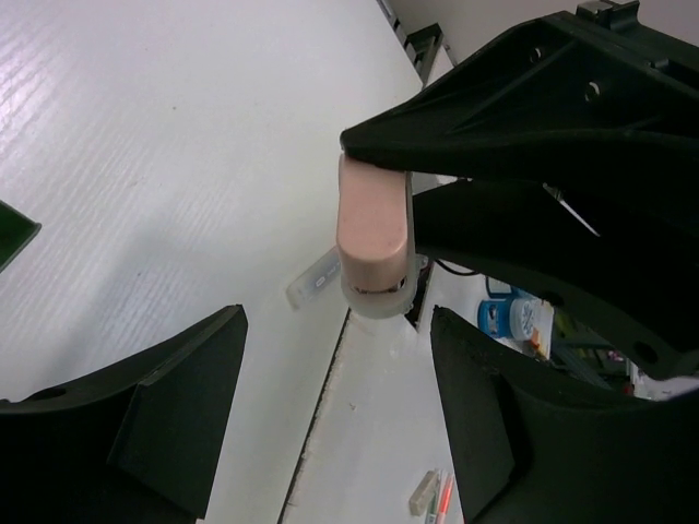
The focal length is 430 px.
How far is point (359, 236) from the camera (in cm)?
12.9
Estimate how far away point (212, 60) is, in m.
0.324
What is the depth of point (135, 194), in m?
0.273
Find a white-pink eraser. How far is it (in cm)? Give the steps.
Pixel: (372, 213)
Edges: (338, 223), (407, 223)
Size in the image = 407 - 338 = 69 px
Physical size ≈ 2.1 cm
Distance = focal length × physical size / size in the image = 430 × 2.1 / 69 = 13.1 cm
